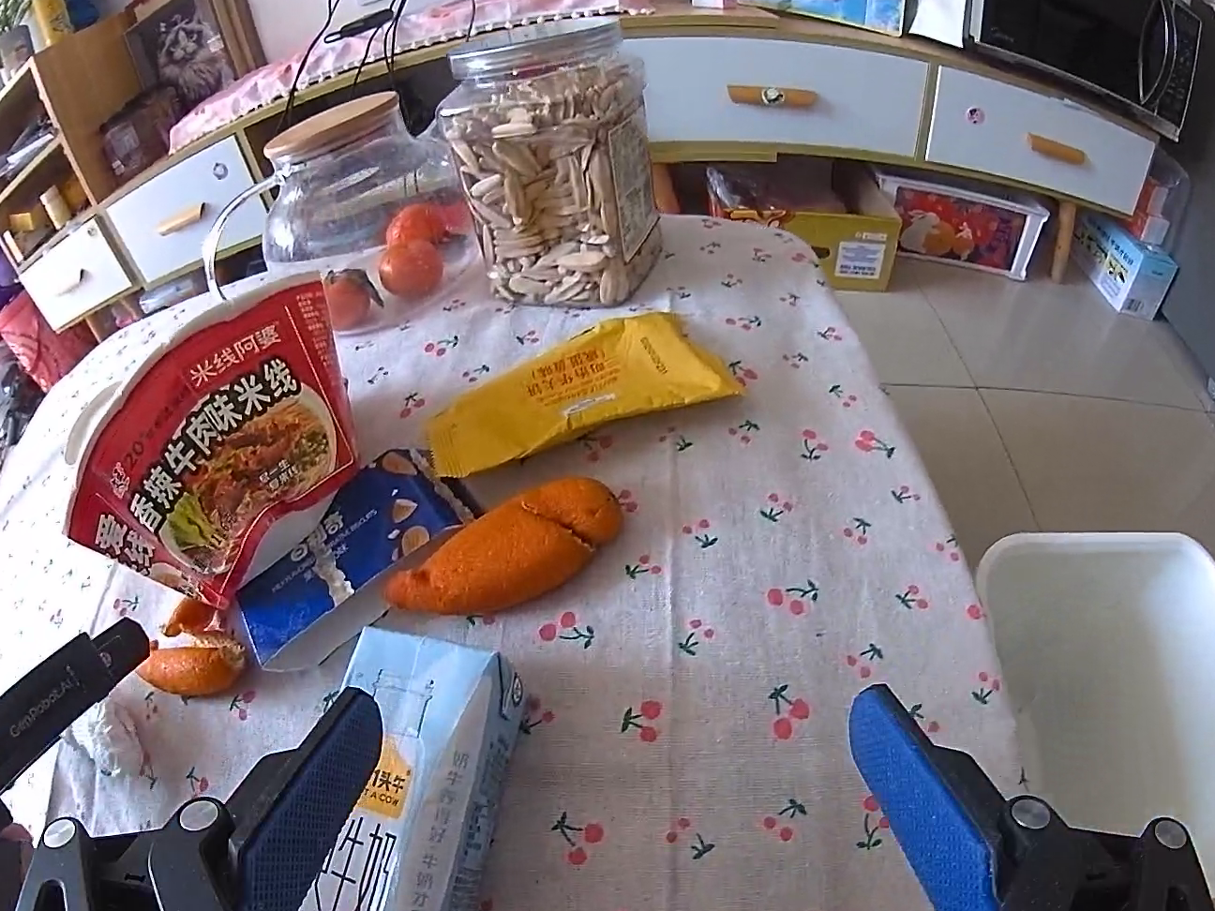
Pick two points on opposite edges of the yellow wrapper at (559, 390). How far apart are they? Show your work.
Actual size ≈ 12.1 cm
Opposite edges: (428, 430), (699, 348)
Size in pixels = sqrt((699 - 428)^2 + (430 - 348)^2) = 283 px
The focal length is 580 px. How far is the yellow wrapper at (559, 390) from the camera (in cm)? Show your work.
Distance from the camera = focal length * actual size / size in pixels = 580 * 12.1 / 283 = 24.8 cm
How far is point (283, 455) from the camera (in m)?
0.181
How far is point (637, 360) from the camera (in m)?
0.245
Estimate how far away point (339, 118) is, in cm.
22.6
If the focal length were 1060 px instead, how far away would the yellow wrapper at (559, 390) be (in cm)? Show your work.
Distance from the camera = focal length * actual size / size in pixels = 1060 * 12.1 / 283 = 45.3 cm
